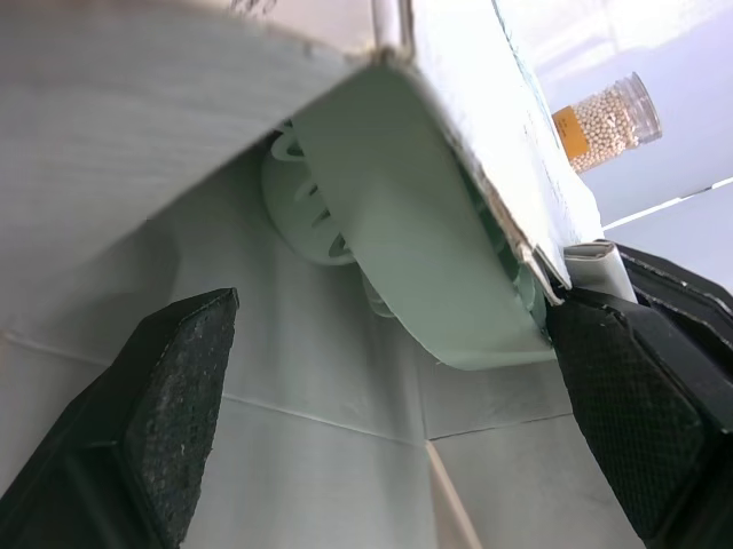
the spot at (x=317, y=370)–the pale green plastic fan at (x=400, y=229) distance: 8cm
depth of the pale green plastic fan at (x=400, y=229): 8cm
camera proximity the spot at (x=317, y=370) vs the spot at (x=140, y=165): the spot at (x=140, y=165)
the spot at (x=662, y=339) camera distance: 7cm
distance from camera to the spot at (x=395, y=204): 8cm
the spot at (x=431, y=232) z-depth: 8cm
